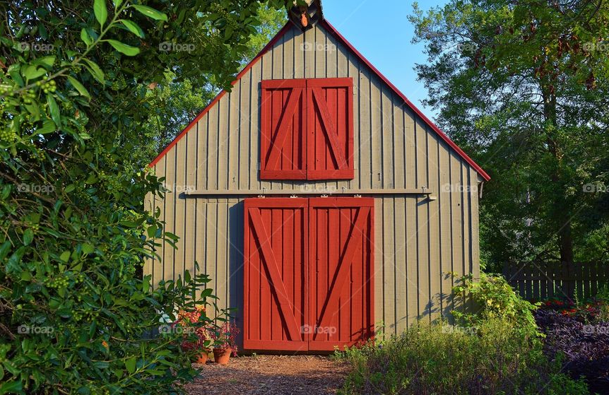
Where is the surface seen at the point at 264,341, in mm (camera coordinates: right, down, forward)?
(-637, 2300, 8680)

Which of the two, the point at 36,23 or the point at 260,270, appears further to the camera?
the point at 260,270

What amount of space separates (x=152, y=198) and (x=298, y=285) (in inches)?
116

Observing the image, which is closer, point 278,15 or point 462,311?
point 462,311

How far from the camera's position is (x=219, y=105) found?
9133 millimetres

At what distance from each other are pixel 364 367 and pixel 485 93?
1598 cm

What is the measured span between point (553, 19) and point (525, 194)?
13915 millimetres

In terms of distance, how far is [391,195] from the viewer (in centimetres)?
875

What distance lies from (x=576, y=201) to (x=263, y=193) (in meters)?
9.29

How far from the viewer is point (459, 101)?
20390mm

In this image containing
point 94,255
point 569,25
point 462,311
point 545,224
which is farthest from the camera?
point 545,224

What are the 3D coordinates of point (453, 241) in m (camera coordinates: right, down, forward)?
(2.34, 0.69, 8.57)

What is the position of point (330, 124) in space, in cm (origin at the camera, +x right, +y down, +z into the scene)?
(44, -121, 892)

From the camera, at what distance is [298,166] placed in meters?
8.87

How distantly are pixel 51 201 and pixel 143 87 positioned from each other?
91 cm

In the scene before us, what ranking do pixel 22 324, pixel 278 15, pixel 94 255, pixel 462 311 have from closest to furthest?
pixel 22 324, pixel 94 255, pixel 462 311, pixel 278 15

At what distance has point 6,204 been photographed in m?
1.81

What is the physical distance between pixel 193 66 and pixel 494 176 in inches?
631

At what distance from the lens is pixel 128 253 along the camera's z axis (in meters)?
2.35

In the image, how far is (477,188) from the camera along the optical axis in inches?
338

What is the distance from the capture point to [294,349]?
8586 millimetres

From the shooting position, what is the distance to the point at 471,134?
19047mm

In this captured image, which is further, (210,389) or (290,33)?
(290,33)
